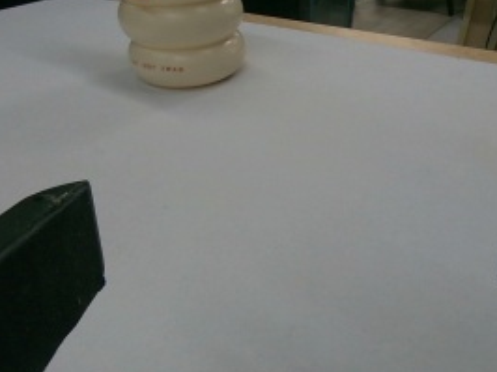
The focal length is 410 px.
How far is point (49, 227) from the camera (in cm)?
7.1
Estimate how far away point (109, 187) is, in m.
0.237
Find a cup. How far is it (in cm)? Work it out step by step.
Location: (182, 32)
Edges: (126, 32), (240, 32)
Size in the image = 240 - 126 = 114 px
Actual size ≈ 9.1 cm
Depth = focal length · actual size / size in the image = 410 · 9.1 / 114 = 32.7 cm
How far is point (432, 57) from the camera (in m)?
0.388
